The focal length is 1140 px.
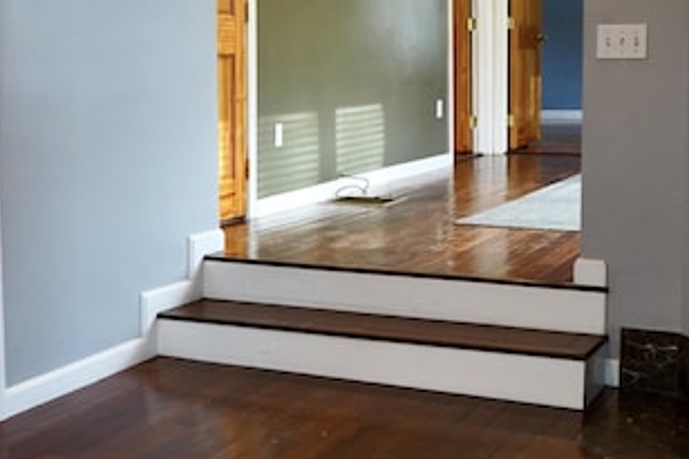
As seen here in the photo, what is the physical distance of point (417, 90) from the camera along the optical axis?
7.61 metres

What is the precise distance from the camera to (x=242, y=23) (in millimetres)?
5559

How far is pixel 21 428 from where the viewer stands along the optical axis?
357 centimetres

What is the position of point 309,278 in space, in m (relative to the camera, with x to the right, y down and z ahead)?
(-0.14, 0.19, 4.45)

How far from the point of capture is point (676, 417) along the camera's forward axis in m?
3.67

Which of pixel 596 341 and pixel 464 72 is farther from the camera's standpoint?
pixel 464 72

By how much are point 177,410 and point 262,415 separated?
0.29 metres

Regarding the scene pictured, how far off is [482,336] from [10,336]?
1.59 m

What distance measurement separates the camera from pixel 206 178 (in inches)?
183

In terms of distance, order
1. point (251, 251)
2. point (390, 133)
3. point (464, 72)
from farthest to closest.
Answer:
1. point (464, 72)
2. point (390, 133)
3. point (251, 251)

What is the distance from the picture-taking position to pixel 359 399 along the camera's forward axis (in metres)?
3.89

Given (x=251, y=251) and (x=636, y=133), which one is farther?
(x=251, y=251)

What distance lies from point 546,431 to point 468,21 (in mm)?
5505

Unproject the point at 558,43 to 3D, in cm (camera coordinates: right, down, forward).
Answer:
(232, -202, 1239)

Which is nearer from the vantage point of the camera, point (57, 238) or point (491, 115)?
point (57, 238)

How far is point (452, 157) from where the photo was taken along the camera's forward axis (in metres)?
8.22

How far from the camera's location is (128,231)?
4.19m

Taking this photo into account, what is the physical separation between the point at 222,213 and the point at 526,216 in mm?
1503

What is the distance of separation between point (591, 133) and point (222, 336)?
5.04 feet

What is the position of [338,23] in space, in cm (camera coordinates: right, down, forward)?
(-3, -119, 653)

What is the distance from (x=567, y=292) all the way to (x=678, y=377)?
46cm

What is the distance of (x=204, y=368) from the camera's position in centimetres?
425

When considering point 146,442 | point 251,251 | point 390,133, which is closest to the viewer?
point 146,442
